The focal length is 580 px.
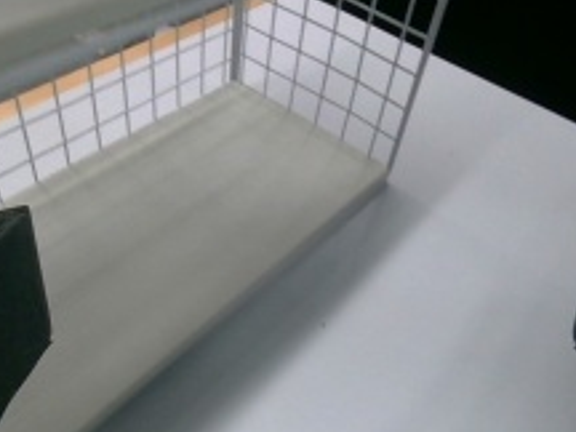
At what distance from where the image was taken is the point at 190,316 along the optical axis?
1.008ft

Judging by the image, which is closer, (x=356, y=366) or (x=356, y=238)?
(x=356, y=366)

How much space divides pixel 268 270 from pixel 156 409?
10.1cm

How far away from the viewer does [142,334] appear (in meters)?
0.29

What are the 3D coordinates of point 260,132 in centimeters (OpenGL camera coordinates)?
(-2.1, 6.2, -43.2)

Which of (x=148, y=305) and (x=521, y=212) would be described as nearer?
(x=148, y=305)

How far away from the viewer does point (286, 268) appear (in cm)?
35.4

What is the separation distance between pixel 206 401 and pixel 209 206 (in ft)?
0.42

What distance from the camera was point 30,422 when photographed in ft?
0.83

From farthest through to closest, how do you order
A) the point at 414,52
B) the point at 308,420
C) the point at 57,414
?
the point at 414,52 → the point at 308,420 → the point at 57,414

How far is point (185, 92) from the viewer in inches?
18.36

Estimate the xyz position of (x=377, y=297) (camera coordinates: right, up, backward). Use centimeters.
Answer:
(5.4, -5.0, -35.2)

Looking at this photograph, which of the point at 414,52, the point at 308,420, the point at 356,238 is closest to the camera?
the point at 308,420

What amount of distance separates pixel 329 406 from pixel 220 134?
0.707ft

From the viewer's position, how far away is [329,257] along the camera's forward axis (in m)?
0.37

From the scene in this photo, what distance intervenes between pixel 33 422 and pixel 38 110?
257mm

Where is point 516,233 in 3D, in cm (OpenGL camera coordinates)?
(16.0, -1.3, -41.2)

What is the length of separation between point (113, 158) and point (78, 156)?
0.03 metres

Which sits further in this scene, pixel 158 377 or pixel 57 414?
pixel 158 377

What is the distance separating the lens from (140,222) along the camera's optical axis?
1.153 feet

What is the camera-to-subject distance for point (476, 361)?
329 millimetres

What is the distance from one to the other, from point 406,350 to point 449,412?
4.1cm

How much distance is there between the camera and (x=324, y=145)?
43.0 cm
